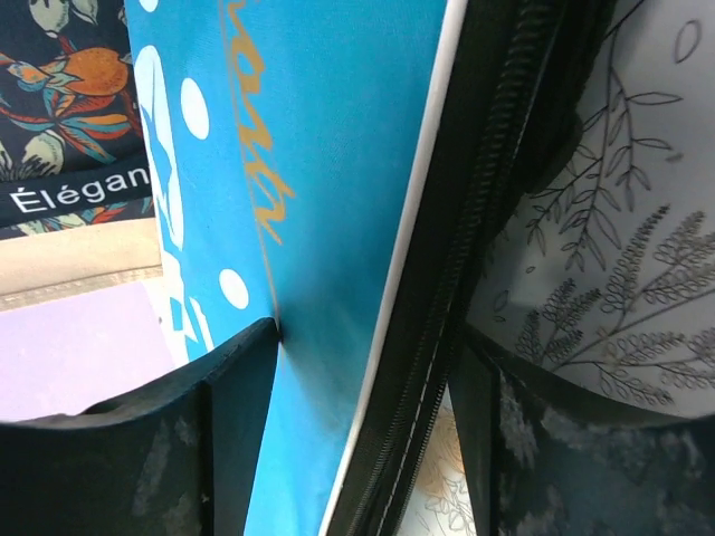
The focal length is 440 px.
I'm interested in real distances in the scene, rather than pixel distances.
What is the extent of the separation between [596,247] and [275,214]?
0.08m

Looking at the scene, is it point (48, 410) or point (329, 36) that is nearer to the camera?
point (329, 36)

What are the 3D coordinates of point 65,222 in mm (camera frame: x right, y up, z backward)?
(-200, 34, -292)

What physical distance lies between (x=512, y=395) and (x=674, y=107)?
61 mm

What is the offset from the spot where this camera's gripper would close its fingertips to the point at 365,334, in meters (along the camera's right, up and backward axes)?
(0.003, 0.004, 0.043)

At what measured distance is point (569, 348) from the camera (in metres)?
0.12

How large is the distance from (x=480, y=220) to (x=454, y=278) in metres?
0.01

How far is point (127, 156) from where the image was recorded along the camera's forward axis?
0.917 feet

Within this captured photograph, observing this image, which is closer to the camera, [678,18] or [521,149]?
[678,18]

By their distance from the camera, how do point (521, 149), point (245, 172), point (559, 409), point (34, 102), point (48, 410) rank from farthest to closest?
point (48, 410) → point (34, 102) → point (245, 172) → point (521, 149) → point (559, 409)

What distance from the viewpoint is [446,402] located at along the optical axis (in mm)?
170

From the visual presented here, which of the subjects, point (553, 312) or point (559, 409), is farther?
point (553, 312)

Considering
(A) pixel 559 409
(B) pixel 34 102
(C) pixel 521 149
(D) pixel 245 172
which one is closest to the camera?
(A) pixel 559 409

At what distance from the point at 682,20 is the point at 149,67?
19.0 cm

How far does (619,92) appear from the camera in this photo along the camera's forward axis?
8.6cm

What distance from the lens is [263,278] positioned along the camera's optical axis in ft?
0.47

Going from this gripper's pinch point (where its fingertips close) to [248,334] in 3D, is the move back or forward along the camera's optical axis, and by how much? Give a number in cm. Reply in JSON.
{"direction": "back", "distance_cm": 2.4}

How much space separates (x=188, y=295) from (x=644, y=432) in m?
0.22

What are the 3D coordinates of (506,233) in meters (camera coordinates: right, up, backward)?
(0.040, 0.011, -0.121)

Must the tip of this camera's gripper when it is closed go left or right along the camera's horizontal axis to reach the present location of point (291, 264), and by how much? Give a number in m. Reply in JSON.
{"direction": "left", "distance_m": 0.019}

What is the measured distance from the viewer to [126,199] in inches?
11.75

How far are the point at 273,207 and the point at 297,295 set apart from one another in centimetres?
2.6

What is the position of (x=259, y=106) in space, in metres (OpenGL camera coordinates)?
(-0.028, 0.045, -0.118)

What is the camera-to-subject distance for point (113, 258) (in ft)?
1.07

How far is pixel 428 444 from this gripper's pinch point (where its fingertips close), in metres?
0.08

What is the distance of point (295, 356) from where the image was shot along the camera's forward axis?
140 millimetres

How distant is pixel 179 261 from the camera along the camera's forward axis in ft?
0.74
